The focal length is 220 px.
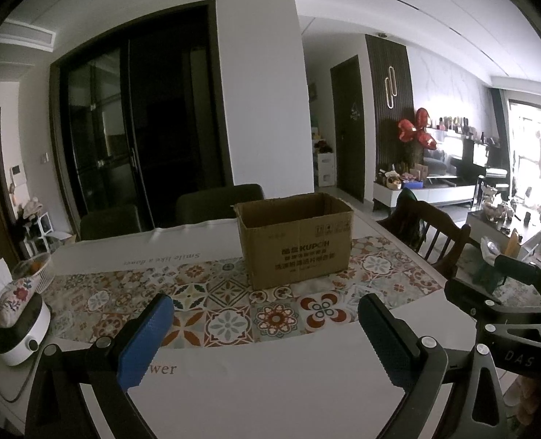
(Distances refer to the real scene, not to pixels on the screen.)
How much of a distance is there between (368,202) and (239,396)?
114.06 inches

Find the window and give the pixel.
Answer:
(534, 144)

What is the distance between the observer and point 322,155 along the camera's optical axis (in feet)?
11.632

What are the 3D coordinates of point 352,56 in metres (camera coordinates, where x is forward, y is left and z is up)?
(2.280, -1.104, 2.203)

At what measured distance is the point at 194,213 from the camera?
0.853m

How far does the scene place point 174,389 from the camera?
0.790 ft

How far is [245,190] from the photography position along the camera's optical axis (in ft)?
2.918

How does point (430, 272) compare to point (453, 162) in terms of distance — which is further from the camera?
point (453, 162)

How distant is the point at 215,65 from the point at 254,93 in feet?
1.128

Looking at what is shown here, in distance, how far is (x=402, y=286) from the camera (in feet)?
1.353

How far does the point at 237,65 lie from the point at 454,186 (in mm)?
3077

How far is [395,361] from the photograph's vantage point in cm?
6.6

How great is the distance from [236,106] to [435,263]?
1.404m

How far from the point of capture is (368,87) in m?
2.195

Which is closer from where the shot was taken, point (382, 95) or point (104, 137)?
point (104, 137)

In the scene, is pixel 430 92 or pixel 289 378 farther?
pixel 430 92

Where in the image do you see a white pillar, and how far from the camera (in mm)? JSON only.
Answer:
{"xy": [265, 94], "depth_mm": 1355}

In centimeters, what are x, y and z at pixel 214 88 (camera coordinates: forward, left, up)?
(128.6, 36.6, 88.7)

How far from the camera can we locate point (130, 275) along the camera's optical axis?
0.528 meters
